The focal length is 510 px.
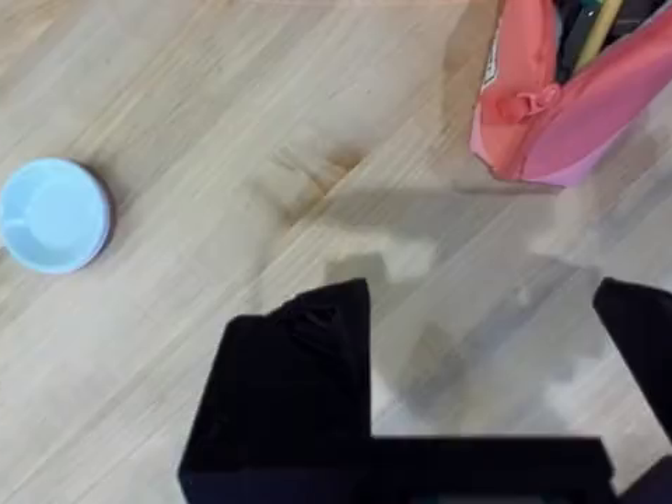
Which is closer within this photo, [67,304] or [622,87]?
[622,87]

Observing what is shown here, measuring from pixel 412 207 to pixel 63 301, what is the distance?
0.262 metres

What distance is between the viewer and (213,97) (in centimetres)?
36.9

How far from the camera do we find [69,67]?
383mm

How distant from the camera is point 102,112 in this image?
380 millimetres

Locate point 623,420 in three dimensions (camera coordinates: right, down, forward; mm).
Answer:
(195, 114, 333)

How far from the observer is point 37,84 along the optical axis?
387 millimetres

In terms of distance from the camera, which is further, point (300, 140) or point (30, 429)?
point (30, 429)

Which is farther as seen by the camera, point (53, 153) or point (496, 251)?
point (53, 153)

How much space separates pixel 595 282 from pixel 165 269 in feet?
0.985

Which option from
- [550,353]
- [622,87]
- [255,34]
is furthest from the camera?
[255,34]

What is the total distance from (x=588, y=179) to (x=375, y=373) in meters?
0.196

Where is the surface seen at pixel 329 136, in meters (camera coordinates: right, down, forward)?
(-0.004, -0.081, 0.358)

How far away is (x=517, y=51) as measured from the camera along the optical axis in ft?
0.881

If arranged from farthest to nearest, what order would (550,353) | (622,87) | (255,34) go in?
(255,34) → (550,353) → (622,87)

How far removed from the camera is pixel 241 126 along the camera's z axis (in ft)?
1.203

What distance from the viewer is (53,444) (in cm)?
38.7

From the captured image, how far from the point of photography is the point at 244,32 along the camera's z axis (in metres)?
0.366

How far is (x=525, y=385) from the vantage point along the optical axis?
34.1 cm

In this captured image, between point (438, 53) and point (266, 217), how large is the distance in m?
0.164

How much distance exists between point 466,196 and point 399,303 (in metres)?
0.087

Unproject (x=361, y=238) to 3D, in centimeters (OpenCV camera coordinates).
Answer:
(1.9, -0.9, 35.6)

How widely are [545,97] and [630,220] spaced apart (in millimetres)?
134
